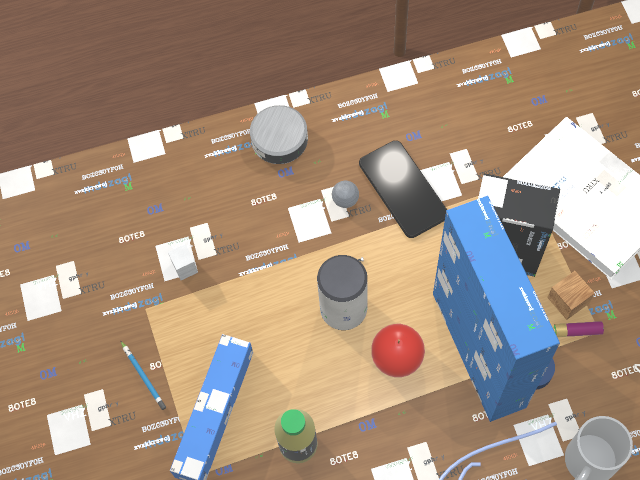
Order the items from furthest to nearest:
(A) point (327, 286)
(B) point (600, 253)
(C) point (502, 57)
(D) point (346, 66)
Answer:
(D) point (346, 66), (C) point (502, 57), (B) point (600, 253), (A) point (327, 286)

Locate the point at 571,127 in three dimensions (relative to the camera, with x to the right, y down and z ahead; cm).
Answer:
(37.0, -16.5, 163.6)

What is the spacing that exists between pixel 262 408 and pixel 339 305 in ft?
0.606

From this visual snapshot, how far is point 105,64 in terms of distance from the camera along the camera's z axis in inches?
102.70

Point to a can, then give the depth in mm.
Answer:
(279,134), 1637 mm

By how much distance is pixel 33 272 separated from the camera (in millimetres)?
1601

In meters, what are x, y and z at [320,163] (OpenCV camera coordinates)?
(0.001, -0.114, 1.655)

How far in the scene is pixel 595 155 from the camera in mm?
1617

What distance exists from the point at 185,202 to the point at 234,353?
0.267 meters

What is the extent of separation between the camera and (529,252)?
149.8cm

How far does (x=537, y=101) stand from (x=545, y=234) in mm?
322

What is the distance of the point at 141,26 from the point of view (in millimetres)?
2648

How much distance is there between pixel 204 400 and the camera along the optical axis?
1.467m

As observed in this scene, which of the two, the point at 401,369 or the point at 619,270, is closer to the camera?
the point at 401,369

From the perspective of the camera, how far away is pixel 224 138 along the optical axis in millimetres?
1677

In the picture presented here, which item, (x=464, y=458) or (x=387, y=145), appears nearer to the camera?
(x=464, y=458)

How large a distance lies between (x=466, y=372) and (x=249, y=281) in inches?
13.00

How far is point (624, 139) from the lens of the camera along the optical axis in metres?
1.653
